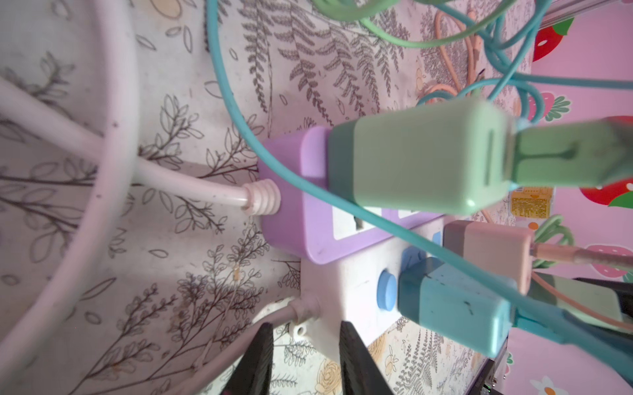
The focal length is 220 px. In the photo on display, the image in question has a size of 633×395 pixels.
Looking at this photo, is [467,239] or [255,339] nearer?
[255,339]

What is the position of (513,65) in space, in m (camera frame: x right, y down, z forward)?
(0.110, -0.071, 0.118)

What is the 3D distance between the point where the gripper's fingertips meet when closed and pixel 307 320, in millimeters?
11

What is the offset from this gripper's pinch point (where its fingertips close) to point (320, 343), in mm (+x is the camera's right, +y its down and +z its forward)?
(8, 13, 17)

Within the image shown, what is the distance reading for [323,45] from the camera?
0.381ft

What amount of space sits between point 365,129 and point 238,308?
3.37 inches

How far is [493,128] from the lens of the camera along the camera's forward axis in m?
0.053

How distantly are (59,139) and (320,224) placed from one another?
78mm

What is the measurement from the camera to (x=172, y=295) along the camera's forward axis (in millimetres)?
81

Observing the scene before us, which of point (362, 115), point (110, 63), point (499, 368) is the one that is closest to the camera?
point (110, 63)

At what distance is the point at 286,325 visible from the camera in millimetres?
116

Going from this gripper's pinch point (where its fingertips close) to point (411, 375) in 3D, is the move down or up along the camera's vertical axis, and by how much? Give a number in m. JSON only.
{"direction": "down", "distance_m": 0.109}

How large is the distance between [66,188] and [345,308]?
0.103 m

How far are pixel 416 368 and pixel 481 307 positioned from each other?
0.179 m

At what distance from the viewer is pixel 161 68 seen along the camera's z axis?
0.073 m

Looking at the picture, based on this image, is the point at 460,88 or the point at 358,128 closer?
the point at 358,128

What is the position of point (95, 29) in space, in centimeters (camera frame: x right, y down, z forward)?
(-6.0, -4.8, 6.3)

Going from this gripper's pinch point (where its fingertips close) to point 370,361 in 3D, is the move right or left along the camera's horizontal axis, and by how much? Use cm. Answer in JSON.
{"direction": "right", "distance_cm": 2.1}

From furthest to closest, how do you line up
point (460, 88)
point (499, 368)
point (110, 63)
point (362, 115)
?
point (499, 368)
point (460, 88)
point (362, 115)
point (110, 63)

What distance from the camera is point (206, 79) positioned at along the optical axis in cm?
8.2

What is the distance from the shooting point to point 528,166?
0.059m

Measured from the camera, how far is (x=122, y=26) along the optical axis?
0.066m

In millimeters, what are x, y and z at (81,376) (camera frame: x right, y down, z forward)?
(-69, 48, 67)

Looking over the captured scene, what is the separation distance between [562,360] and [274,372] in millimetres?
806

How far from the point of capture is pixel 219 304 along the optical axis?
0.092 m

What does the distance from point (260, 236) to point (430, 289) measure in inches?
3.46

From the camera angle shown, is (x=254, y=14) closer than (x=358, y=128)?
No
